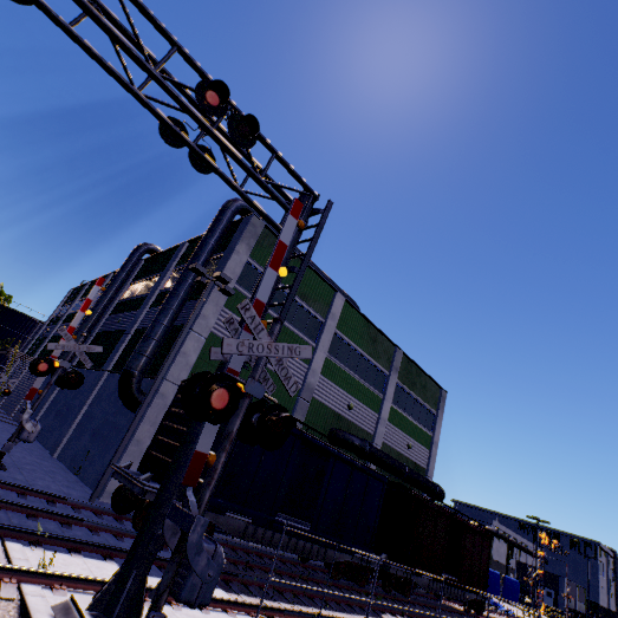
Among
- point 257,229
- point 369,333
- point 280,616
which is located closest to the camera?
point 280,616

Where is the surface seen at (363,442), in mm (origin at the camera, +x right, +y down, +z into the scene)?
(3380, 8210, 24384)

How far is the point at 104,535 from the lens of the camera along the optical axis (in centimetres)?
1091

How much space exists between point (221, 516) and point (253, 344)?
972 centimetres

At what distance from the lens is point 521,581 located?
76.1 metres

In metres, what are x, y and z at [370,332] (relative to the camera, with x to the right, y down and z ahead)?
(4.54, 1.61, 28.28)

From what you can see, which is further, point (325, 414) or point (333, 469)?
point (325, 414)

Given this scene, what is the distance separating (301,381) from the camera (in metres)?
23.1

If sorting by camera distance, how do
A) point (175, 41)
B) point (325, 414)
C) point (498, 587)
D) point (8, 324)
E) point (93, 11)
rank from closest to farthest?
1. point (93, 11)
2. point (175, 41)
3. point (325, 414)
4. point (498, 587)
5. point (8, 324)

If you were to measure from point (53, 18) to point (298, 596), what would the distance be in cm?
1633

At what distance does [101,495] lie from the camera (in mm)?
15103

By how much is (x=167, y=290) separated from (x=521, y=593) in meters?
88.8

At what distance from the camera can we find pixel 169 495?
6.56 metres

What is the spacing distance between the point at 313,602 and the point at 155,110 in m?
15.3

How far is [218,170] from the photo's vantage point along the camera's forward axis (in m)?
8.16

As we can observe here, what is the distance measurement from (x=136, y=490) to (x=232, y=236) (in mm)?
13972

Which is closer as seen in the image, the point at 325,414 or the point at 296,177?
the point at 296,177

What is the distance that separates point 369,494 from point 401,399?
1286cm

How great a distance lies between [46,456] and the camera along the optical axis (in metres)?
20.0

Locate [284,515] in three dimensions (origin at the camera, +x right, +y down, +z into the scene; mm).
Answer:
(-1174, 9552, 18463)

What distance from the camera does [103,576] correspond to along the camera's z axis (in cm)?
821

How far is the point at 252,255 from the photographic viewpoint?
2106cm

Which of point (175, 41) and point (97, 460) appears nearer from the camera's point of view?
point (175, 41)
